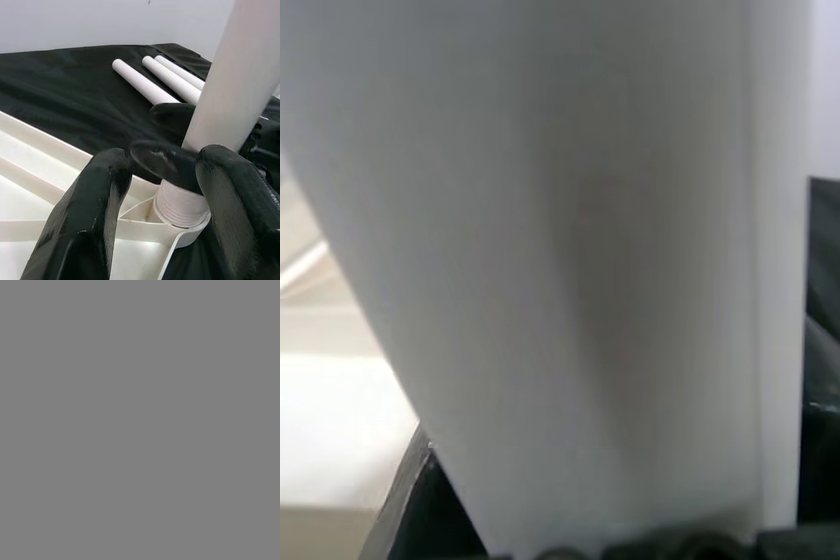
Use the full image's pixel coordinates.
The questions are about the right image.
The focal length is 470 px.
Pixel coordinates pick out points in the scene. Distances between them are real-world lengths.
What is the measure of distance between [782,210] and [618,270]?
0.018m

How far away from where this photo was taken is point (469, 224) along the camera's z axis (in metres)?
0.045

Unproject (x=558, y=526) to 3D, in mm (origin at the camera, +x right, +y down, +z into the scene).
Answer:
(0, 32, 62)

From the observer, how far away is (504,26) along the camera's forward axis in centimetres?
3.8

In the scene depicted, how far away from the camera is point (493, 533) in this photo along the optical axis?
0.063 metres

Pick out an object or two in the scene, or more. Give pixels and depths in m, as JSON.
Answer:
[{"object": "leg", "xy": [553, 255], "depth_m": 0.046}]

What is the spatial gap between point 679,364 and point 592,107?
0.029 metres

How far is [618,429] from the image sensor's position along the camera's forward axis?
56mm

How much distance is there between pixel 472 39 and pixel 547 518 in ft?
0.183

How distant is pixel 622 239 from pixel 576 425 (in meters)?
0.024

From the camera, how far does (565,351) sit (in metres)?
0.051

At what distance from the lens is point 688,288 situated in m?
0.048

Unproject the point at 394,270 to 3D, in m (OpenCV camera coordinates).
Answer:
(-0.017, -0.001, 0.049)

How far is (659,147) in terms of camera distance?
42 millimetres

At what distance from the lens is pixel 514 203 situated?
4.4cm
